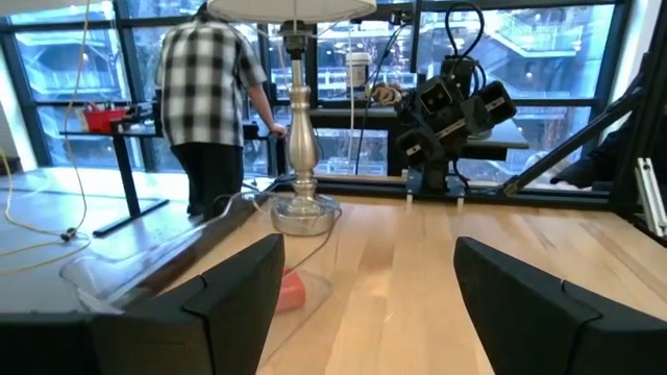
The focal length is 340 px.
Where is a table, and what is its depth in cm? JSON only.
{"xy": [365, 302], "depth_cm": 41.6}
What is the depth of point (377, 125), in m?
1.223
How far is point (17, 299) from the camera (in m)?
1.806
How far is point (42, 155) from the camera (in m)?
4.281
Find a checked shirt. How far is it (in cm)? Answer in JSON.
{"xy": [210, 104], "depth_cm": 169.2}
